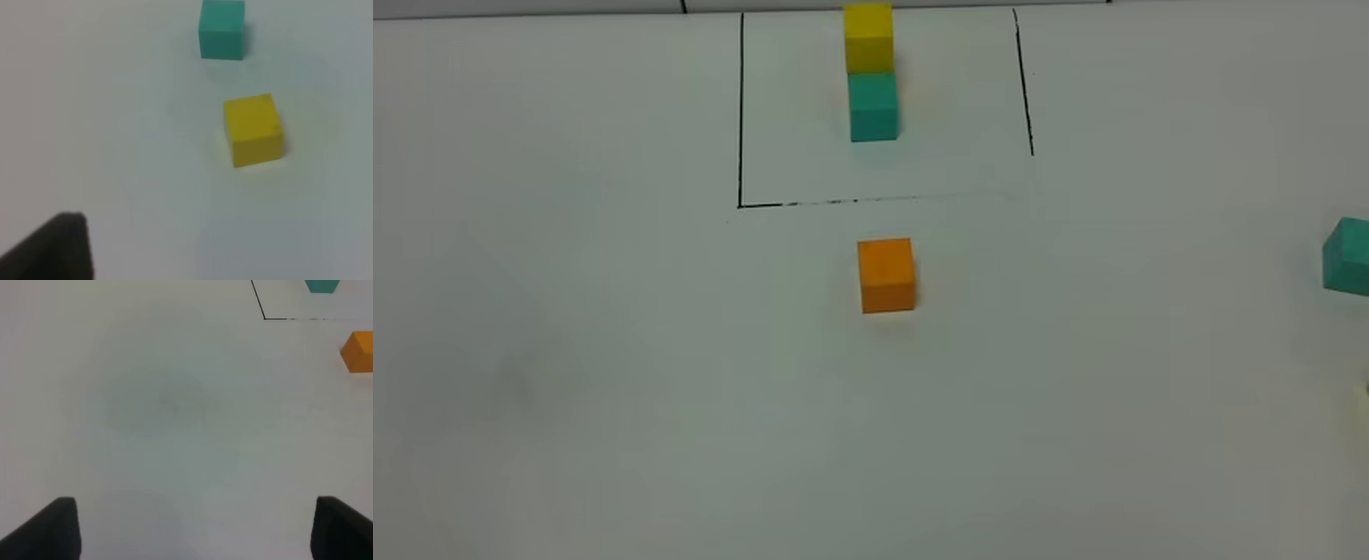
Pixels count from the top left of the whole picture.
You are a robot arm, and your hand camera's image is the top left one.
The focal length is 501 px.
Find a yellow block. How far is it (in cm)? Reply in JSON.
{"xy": [253, 129], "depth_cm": 39.6}
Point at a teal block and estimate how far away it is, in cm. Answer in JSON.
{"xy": [223, 29], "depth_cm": 47.0}
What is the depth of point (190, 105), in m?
0.461
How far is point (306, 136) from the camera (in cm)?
43.9
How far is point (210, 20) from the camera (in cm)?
47.7
